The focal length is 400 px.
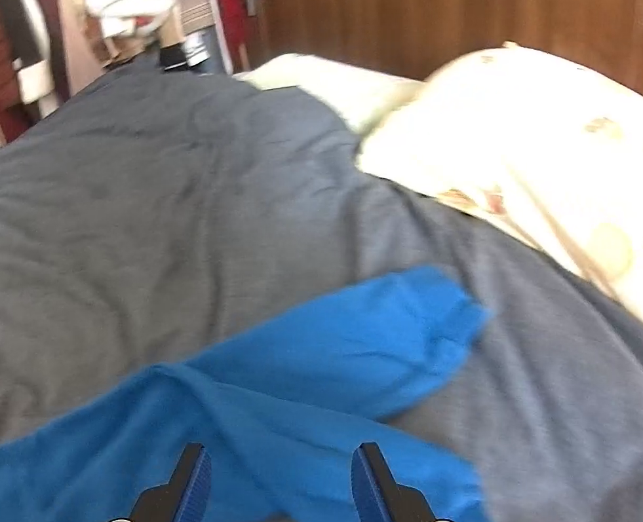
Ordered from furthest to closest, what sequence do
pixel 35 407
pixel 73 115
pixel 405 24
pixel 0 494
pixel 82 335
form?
pixel 73 115 → pixel 405 24 → pixel 82 335 → pixel 35 407 → pixel 0 494

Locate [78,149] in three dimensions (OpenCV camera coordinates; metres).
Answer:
(-0.541, -0.287, 0.786)

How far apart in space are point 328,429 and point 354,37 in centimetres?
102.4

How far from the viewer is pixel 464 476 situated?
8.73 inches

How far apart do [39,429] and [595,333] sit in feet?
1.53

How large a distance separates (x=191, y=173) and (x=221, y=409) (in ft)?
1.40

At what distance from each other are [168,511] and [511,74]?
550 millimetres

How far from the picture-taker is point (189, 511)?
0.07 meters

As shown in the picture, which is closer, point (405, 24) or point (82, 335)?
point (82, 335)

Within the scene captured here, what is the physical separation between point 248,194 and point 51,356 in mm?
306

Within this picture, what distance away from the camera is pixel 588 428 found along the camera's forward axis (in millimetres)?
223

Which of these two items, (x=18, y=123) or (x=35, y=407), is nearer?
(x=35, y=407)

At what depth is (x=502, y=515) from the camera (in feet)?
0.67

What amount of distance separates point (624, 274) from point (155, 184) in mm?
619

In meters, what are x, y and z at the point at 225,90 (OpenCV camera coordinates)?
(-0.181, -0.350, 0.747)

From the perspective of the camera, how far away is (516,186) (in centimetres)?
38.2

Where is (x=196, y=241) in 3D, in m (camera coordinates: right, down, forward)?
(-0.142, -0.025, 0.448)

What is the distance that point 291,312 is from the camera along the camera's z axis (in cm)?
34.3

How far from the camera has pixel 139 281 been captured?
41.3 cm

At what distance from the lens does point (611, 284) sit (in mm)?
299

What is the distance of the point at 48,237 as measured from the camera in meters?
0.52

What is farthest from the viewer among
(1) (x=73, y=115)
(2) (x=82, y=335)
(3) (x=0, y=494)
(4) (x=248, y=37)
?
(4) (x=248, y=37)

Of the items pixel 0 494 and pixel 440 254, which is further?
pixel 440 254
